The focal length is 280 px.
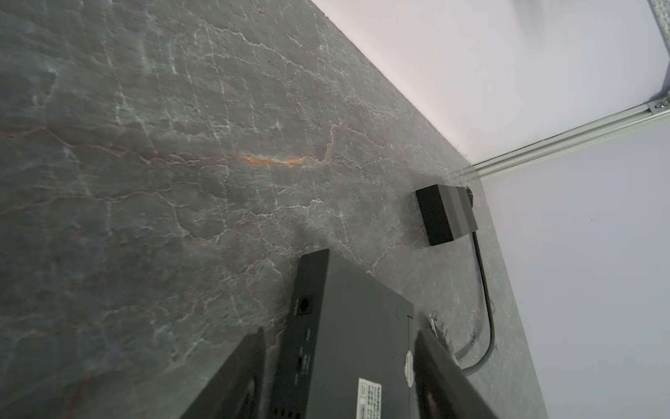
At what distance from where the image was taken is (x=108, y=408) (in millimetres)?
96

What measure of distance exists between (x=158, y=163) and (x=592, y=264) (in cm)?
82.8

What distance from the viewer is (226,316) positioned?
133mm

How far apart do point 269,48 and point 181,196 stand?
0.437 ft

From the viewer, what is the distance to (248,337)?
92 mm

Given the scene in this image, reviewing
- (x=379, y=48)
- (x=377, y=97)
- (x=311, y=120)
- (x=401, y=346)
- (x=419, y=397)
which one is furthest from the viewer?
(x=379, y=48)

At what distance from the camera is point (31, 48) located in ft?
0.329

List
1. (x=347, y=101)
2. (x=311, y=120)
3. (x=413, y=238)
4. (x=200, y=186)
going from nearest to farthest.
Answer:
1. (x=200, y=186)
2. (x=311, y=120)
3. (x=347, y=101)
4. (x=413, y=238)

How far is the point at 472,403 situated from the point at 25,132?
0.155m

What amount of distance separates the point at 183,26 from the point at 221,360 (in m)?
0.164

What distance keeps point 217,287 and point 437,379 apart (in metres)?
0.100

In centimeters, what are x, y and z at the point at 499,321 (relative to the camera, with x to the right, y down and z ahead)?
(28.4, 17.9, 49.8)

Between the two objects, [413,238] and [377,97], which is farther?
[377,97]

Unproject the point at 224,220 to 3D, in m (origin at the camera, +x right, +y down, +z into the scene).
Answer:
(-0.057, 0.005, 0.144)

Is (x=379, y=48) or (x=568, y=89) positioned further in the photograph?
(x=568, y=89)

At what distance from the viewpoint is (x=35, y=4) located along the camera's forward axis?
10.4cm

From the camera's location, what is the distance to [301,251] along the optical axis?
0.180m

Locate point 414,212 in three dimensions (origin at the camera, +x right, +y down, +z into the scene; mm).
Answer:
(95, 2, 335)

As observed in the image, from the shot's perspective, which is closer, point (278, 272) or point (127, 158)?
point (127, 158)

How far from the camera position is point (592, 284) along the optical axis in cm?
62.2

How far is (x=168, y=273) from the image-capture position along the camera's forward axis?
11.9 cm

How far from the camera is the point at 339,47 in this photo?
11.71 inches

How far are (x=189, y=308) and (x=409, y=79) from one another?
0.433 m
